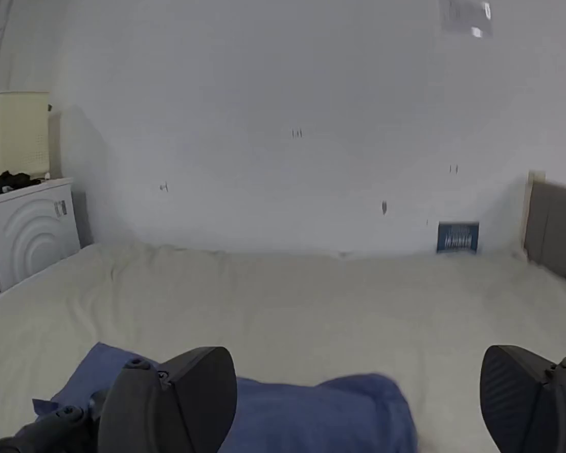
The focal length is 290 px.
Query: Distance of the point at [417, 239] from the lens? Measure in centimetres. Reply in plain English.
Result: The point at [417, 239] appears at a camera distance of 105.2 cm.
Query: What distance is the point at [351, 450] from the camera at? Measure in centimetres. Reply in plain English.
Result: The distance from the camera to the point at [351, 450] is 31.2 cm.
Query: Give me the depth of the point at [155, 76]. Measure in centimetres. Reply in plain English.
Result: The camera is separated from the point at [155, 76] by 118.7 cm.
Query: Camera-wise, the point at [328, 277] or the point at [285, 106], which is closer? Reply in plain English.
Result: Measured from the camera, the closer of the point at [328, 277] and the point at [285, 106] is the point at [328, 277].
